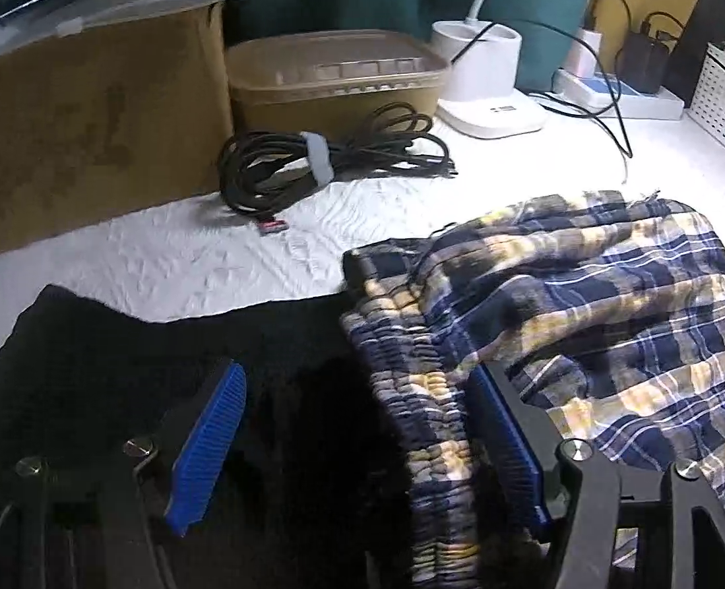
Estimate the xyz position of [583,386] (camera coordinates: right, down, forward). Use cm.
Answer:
(7.5, 3.2, 12.0)

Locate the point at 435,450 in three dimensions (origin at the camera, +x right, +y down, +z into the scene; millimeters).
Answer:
(19, 41, 99)

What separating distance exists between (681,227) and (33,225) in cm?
38.8

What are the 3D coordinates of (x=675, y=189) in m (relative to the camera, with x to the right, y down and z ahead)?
(0.284, -0.088, 0.273)

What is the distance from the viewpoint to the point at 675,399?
0.407 feet

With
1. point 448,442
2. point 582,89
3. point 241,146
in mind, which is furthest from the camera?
point 582,89

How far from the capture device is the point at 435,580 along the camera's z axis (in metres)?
0.085

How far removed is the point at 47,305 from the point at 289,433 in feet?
0.406

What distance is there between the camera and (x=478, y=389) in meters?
0.102

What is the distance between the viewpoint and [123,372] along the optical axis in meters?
0.138

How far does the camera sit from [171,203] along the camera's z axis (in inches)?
9.02

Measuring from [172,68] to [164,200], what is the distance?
8.9cm

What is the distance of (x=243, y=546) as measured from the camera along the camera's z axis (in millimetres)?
108

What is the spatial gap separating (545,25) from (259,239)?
12.28 inches

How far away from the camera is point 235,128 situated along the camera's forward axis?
236 millimetres

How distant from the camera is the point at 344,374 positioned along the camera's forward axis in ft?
0.474

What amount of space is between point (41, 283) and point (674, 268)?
345 millimetres

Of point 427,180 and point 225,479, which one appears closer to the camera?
point 225,479

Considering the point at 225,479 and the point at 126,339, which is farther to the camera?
the point at 126,339

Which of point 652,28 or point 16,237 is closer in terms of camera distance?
point 16,237

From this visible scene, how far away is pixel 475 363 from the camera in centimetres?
11.6

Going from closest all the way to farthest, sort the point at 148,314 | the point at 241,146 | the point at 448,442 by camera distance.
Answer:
the point at 448,442 < the point at 148,314 < the point at 241,146

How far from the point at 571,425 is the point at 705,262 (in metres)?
0.134
